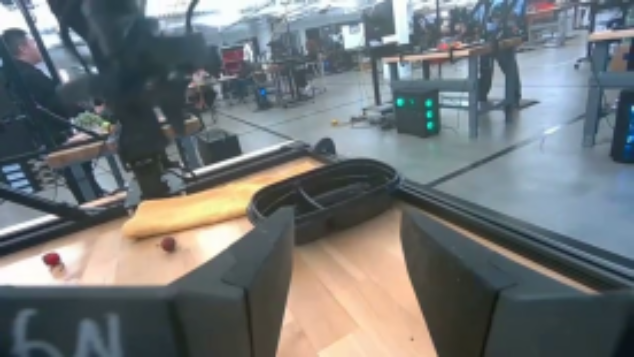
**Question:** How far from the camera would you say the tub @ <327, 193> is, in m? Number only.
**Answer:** 0.54

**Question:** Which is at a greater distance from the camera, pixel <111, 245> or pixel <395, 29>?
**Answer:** pixel <395, 29>

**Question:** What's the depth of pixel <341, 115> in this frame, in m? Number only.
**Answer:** 4.33

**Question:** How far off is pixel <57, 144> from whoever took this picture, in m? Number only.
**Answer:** 1.78

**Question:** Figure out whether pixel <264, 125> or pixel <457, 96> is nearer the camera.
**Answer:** pixel <457, 96>

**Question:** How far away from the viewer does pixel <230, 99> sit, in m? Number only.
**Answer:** 4.83

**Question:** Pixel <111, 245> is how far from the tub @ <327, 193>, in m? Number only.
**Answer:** 0.38

